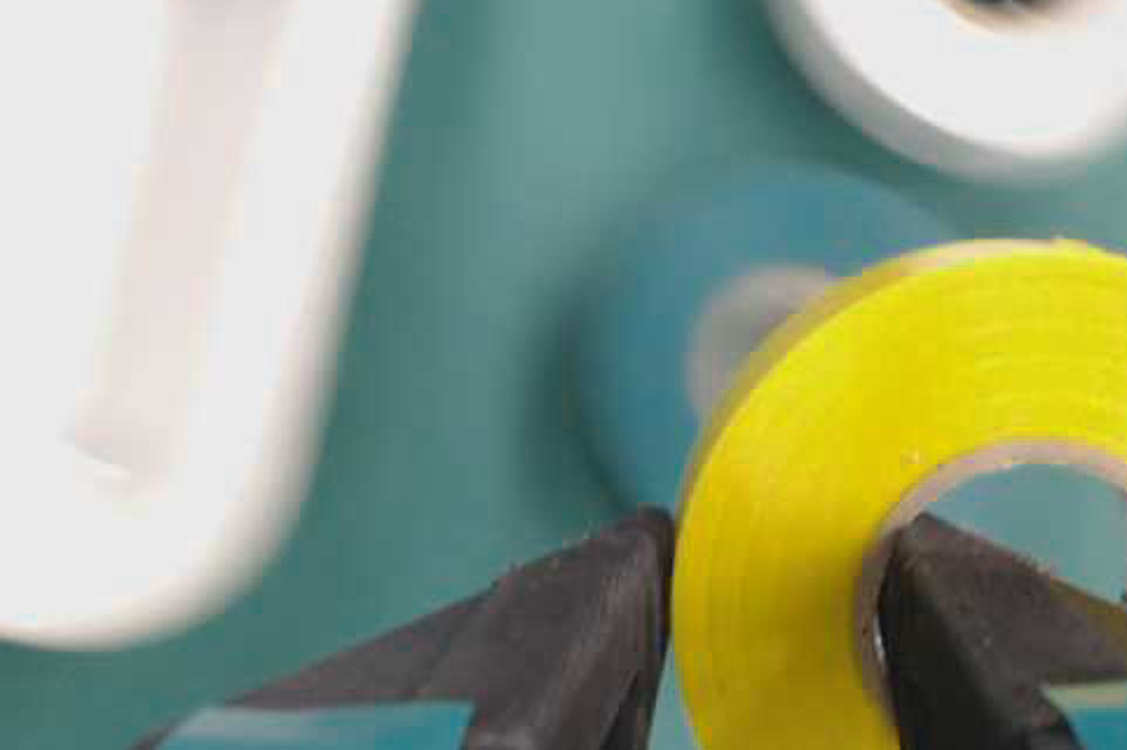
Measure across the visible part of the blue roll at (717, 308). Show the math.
True size: about 6.2 cm
Edge pixels: (593, 426), (857, 176)
Apparent size = sqrt((857 - 593)^2 + (426 - 176)^2) = 364 px
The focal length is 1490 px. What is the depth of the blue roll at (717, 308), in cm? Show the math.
Depth = focal length * true size / apparent size = 1490 * 6.2 / 364 = 25.4 cm
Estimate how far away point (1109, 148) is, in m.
0.280
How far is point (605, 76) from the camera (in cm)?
26.2
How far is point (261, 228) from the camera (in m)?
0.206
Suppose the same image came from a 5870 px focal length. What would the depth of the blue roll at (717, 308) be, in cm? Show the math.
Depth = focal length * true size / apparent size = 5870 * 6.2 / 364 = 100.0 cm
